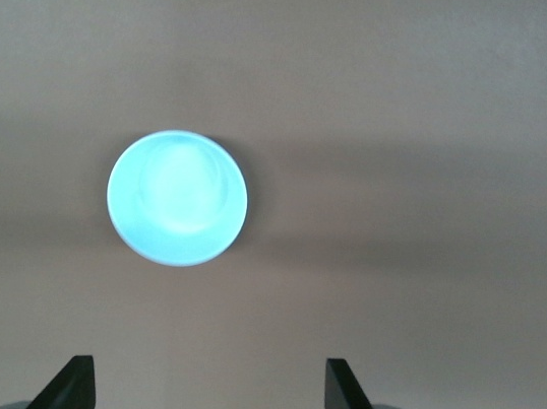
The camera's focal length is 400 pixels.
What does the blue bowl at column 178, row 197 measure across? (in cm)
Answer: 12.2 centimetres
